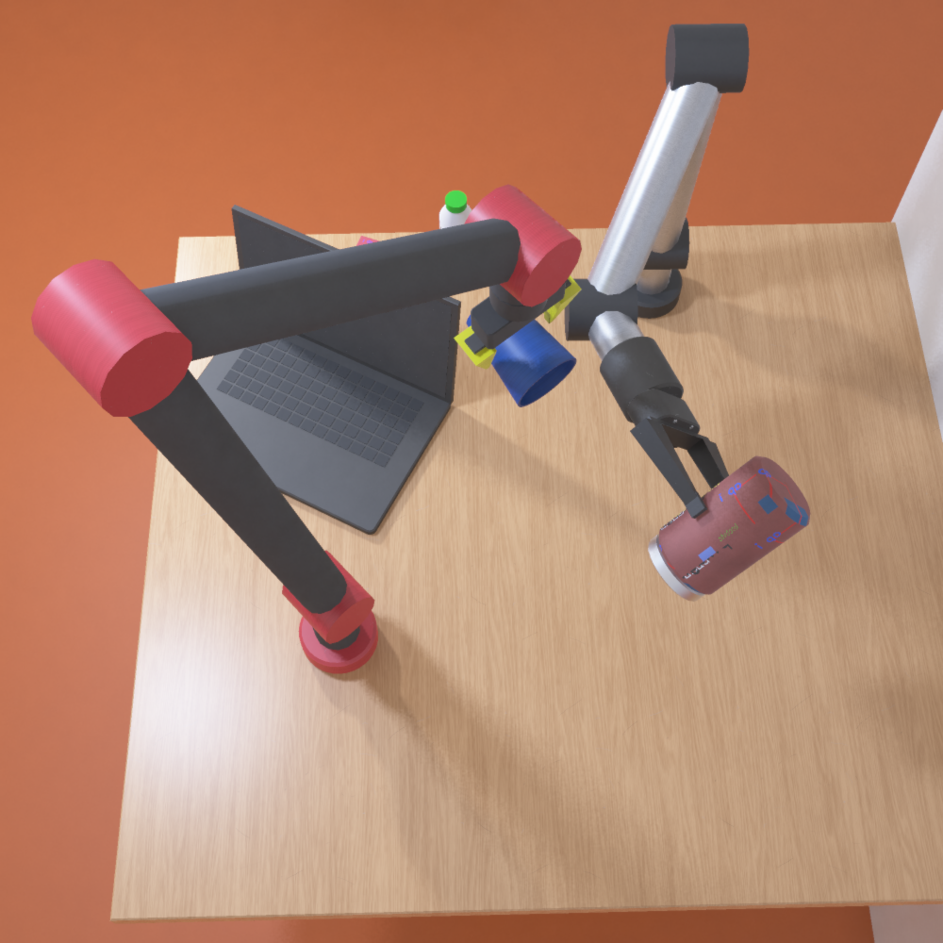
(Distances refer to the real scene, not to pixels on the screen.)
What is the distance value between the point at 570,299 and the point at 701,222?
1.520 m

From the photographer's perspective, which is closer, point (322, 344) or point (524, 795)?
point (524, 795)

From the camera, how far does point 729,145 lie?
9.224 feet

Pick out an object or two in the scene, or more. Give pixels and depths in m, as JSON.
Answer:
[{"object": "jar", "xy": [729, 529], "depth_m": 1.256}]

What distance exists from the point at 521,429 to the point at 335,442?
251 millimetres

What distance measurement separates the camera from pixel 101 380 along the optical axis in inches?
32.33

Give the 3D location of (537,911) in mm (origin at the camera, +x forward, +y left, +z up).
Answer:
(1458, -75, -502)

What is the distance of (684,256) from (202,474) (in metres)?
0.889

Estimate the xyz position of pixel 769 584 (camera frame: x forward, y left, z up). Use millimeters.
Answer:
(1628, -379, -144)

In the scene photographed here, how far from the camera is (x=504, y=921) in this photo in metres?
2.078

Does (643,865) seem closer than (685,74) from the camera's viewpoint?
No

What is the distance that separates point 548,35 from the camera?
9.723 ft

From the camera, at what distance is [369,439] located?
1712 millimetres

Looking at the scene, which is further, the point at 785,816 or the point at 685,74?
the point at 785,816

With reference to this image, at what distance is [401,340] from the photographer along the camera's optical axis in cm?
168.2

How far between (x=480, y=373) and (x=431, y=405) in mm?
89

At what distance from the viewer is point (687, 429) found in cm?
136.9

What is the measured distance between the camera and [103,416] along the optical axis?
251.0cm
